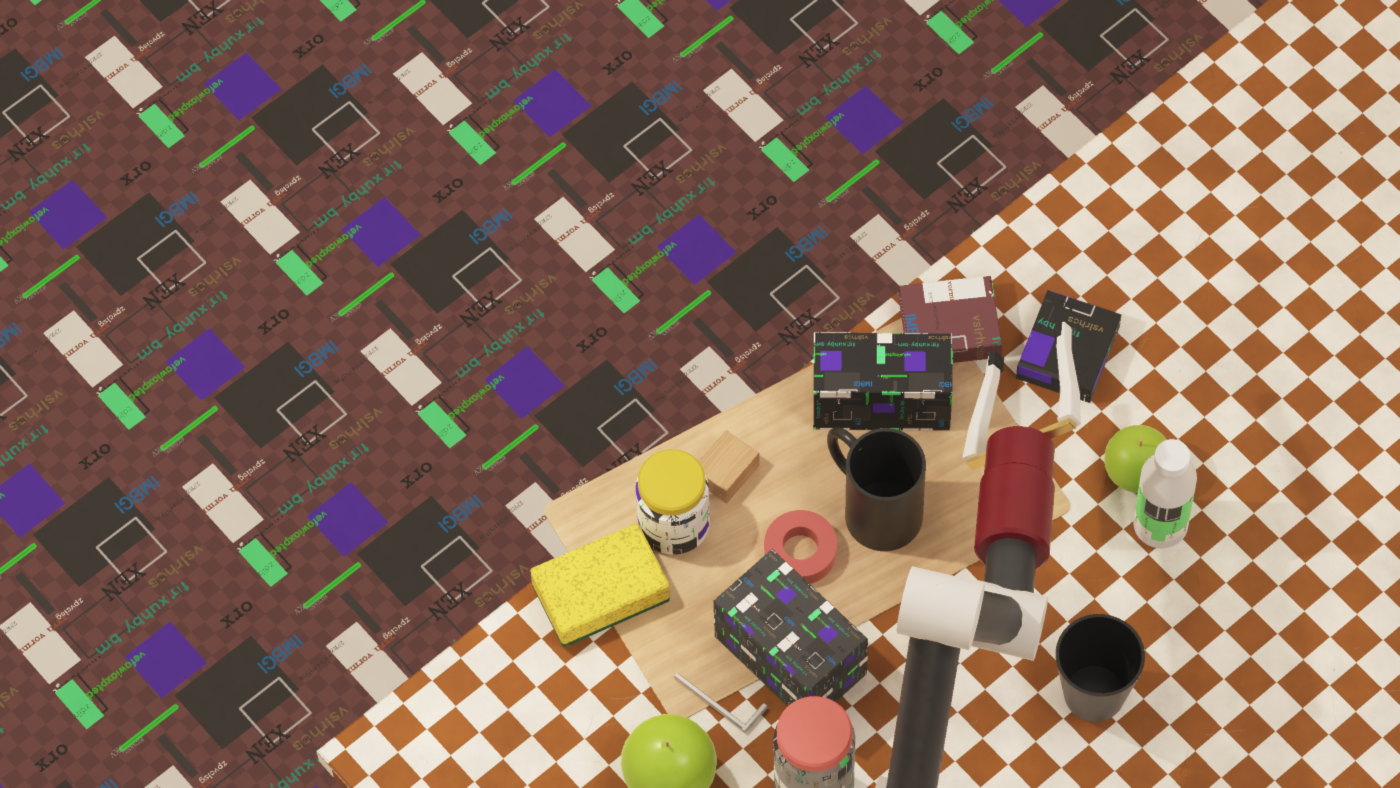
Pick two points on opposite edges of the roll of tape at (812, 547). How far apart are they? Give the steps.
Real span ≈ 6.6 cm
Opposite edges: (773, 522), (834, 561)
Span in the image = √((834 - 773)² + (561 - 522)²) = 72 px
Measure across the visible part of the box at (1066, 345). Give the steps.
Real span ≈ 7.2 cm
Opposite edges: (1031, 332), (1106, 360)
Span in the image = √((1106 - 1031)² + (360 - 332)²) = 80 px
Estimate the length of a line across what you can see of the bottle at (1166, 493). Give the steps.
Real span ≈ 4.8 cm
Opposite edges: (1138, 489), (1192, 498)
Span in the image = √((1192 - 1138)² + (498 - 489)²) = 55 px
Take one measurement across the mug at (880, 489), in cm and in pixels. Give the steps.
Real span ≈ 6.8 cm
Opposite edges: (846, 489), (924, 489)
Span in the image = 924 - 846 = 78 px
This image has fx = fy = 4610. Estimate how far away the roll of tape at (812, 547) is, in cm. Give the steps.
Depth = focal length · real span / span in the image = 4610 · 6.6 / 72 = 422.6 cm
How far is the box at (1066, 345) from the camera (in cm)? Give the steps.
Depth = focal length · real span / span in the image = 4610 · 7.2 / 80 = 414.9 cm
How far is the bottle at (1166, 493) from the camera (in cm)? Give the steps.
Depth = focal length · real span / span in the image = 4610 · 4.8 / 55 = 402.3 cm
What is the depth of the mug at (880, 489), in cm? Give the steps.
Depth = focal length · real span / span in the image = 4610 · 6.8 / 78 = 401.9 cm
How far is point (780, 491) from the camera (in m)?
4.124
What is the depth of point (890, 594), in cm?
407.8
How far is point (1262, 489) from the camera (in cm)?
411.7
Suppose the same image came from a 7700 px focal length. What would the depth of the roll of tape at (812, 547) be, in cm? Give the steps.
Depth = focal length · real span / span in the image = 7700 · 6.6 / 72 = 705.8 cm
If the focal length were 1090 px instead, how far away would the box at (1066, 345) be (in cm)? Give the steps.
Depth = focal length · real span / span in the image = 1090 · 7.2 / 80 = 98.1 cm
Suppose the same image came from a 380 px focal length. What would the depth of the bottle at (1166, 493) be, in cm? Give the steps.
Depth = focal length · real span / span in the image = 380 · 4.8 / 55 = 33.2 cm
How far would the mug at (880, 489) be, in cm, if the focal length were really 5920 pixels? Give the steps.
Depth = focal length · real span / span in the image = 5920 · 6.8 / 78 = 516.1 cm
